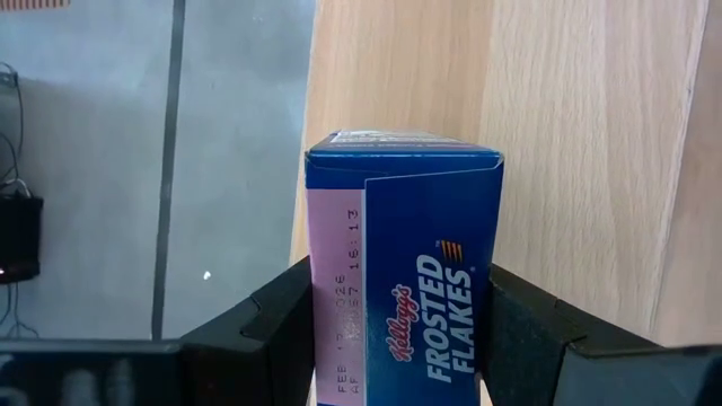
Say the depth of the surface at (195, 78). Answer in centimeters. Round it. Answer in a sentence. The camera sees the surface at (195, 78) at a depth of 159 centimeters.
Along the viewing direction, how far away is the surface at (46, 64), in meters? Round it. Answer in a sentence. From where the picture was taken, the surface at (46, 64) is about 2.00 meters away.
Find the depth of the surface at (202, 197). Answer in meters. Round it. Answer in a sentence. The depth of the surface at (202, 197) is 1.59 meters.
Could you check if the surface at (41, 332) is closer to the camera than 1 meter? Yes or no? No
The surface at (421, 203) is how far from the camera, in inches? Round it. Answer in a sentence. The z-distance from the camera to the surface at (421, 203) is 3 inches.
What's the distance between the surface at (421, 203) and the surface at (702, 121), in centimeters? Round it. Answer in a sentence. The surface at (702, 121) lies at a distance from the surface at (421, 203) of about 31 centimeters.
